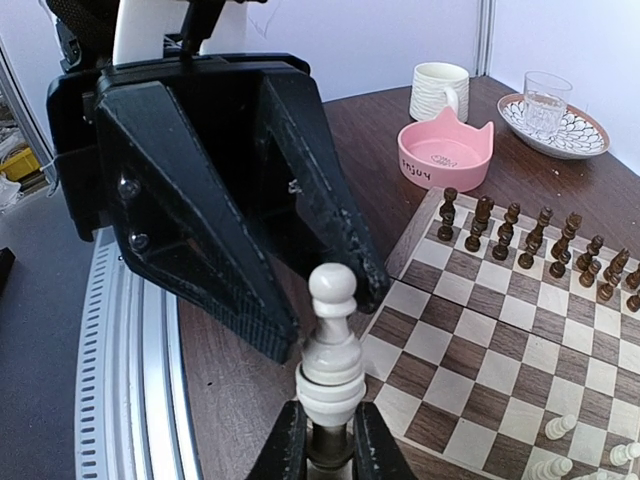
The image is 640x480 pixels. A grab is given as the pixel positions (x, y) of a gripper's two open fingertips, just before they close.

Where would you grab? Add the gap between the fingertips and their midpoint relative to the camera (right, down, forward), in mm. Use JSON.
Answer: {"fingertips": [[531, 412], [582, 443]], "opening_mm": 50, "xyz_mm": [164, 135, 173]}

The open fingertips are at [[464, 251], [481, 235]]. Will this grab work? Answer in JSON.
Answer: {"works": true}

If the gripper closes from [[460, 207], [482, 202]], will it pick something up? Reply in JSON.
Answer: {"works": false, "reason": "misses"}

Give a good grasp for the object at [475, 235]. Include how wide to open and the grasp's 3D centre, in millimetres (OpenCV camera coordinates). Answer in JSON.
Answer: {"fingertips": [[459, 244], [484, 238]], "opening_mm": 28, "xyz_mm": [139, 4, 302]}

